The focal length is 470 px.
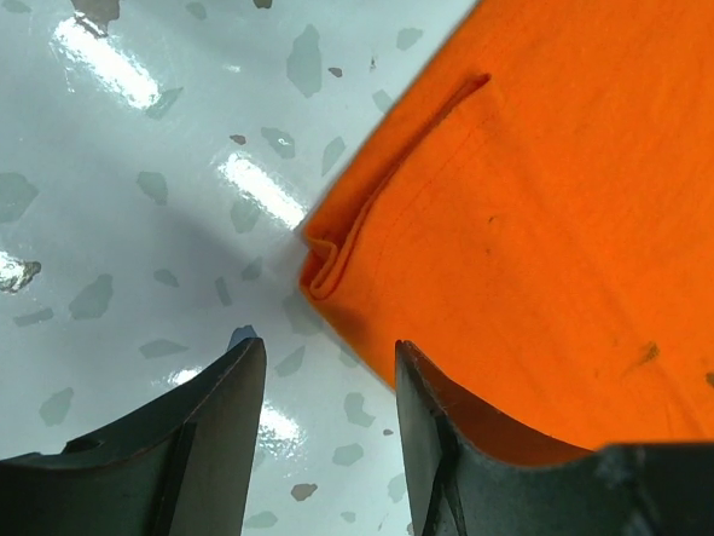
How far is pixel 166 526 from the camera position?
0.067m

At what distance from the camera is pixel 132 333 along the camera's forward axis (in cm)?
15.6

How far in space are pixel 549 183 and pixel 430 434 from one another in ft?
0.523

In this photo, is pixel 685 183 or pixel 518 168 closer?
pixel 518 168

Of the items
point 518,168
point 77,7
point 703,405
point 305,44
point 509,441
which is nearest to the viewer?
point 509,441

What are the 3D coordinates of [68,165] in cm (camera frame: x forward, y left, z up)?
(13.9, 8.6, 3.1)

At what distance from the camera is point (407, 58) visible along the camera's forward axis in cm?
17.5

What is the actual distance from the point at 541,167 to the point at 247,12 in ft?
0.442

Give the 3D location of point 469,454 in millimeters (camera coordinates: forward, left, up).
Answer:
(65, -16, -26)

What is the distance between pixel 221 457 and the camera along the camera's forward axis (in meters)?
0.096

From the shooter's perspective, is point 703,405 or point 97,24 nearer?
point 97,24

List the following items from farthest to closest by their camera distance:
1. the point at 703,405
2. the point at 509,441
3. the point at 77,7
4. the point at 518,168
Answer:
the point at 703,405 > the point at 518,168 > the point at 77,7 > the point at 509,441

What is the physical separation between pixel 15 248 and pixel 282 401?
10.3 cm

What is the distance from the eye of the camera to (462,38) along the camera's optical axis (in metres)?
0.180

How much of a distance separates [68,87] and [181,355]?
0.090 m

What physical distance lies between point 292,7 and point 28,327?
0.433 ft

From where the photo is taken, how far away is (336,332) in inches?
7.19

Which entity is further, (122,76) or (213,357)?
(213,357)

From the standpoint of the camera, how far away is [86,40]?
0.441ft

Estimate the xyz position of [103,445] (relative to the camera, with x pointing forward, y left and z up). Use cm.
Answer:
(6.9, 3.8, -2.7)

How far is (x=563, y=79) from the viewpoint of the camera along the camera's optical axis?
202 mm

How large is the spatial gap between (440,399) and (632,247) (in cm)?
19.7

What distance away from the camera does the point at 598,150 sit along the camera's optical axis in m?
0.218
